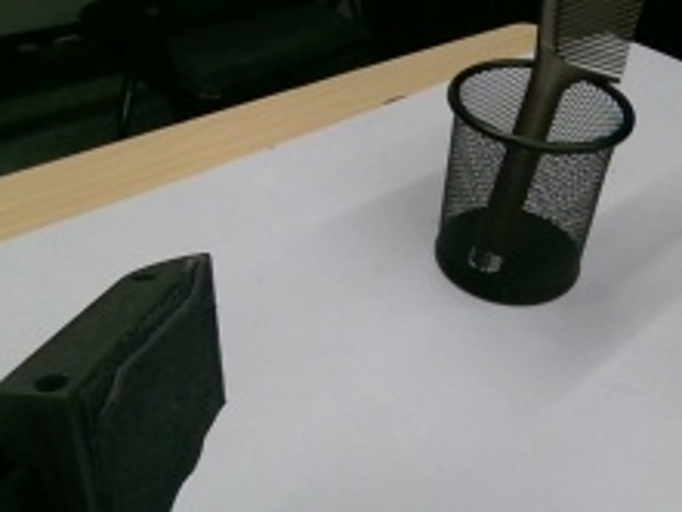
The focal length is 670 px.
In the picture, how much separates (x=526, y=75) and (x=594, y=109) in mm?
42

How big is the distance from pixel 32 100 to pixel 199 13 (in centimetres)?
82.3

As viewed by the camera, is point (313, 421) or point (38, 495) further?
point (313, 421)

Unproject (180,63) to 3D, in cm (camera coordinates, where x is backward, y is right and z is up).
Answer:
(-107.6, -23.8, 29.2)

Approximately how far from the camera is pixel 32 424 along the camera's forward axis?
0.231 feet

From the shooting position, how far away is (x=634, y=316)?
1.118ft

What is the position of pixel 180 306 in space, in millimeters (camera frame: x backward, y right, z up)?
(-92, -21, -7)

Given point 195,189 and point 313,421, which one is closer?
point 313,421

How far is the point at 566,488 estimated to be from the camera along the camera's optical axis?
262 mm

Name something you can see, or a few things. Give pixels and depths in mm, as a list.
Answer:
- cup (532,189): 304 mm

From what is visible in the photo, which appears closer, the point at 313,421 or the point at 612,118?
the point at 313,421

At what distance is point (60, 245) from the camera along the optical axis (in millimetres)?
387

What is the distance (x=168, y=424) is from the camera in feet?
0.29

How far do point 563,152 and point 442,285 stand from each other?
10.5 cm

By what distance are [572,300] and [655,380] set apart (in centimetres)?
6.3

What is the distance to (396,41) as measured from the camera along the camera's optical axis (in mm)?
1450

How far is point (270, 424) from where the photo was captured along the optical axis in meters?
0.29

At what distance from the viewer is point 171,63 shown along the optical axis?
107.6 centimetres
